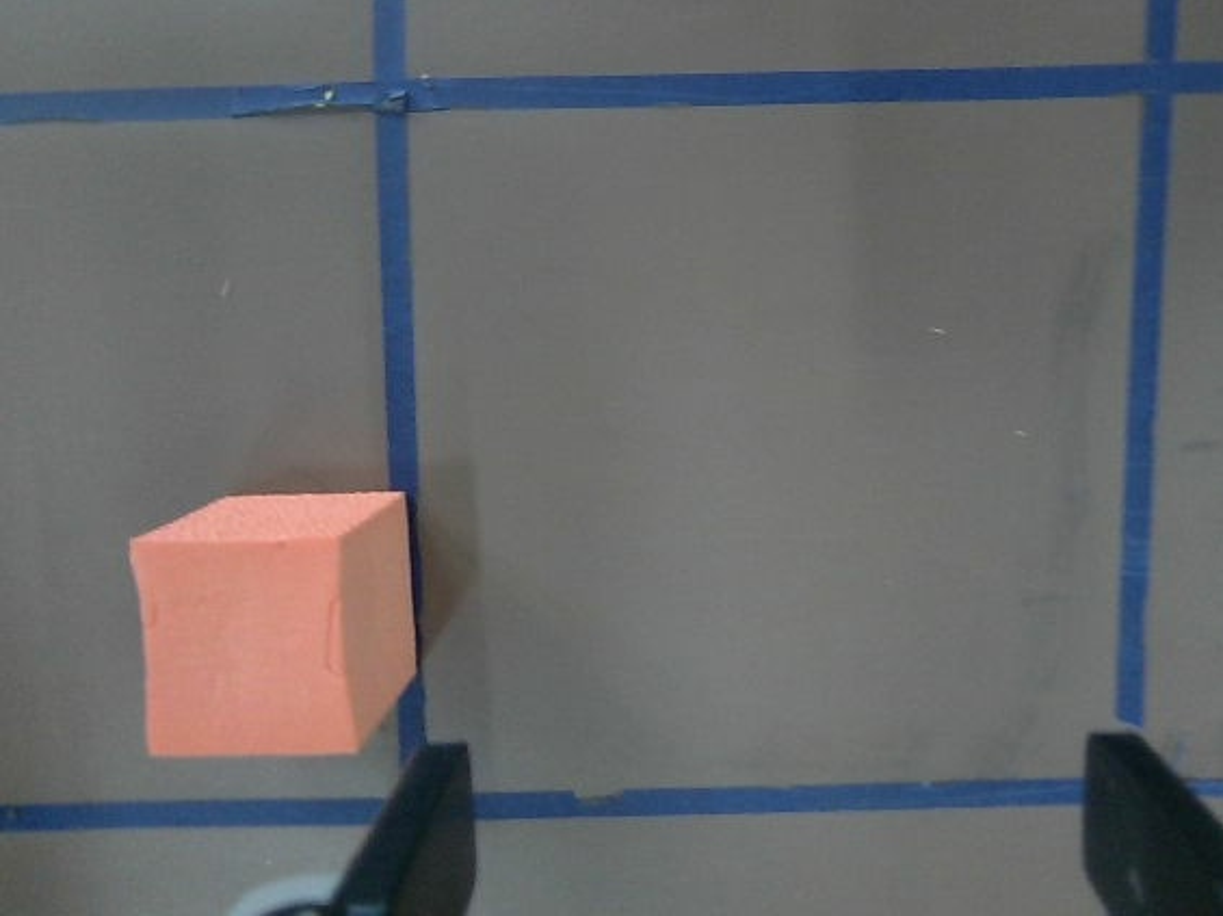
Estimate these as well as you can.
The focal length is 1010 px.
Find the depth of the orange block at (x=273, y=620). The orange block at (x=273, y=620) sits 0.274 m from the camera.
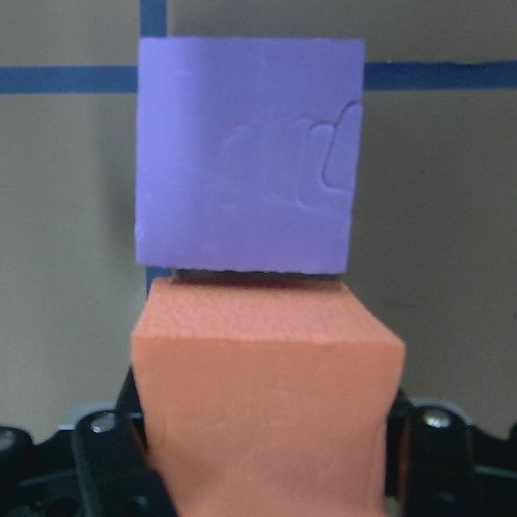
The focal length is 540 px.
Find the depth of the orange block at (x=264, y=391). The orange block at (x=264, y=391) sits 0.117 m from the camera.
